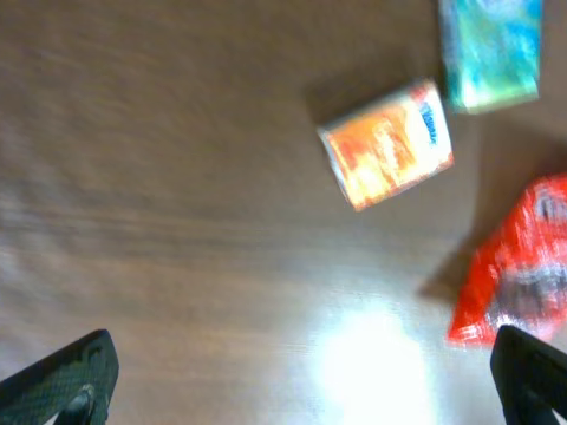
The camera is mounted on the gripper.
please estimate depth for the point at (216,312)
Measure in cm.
Close to 28.8 centimetres.
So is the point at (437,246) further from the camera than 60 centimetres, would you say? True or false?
false
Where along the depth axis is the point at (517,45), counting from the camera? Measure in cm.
22.5 centimetres, roughly.
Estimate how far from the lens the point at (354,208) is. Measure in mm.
276 millimetres or so.
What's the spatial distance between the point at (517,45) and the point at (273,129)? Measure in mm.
Best guess: 160 millimetres.
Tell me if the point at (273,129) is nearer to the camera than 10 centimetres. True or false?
false
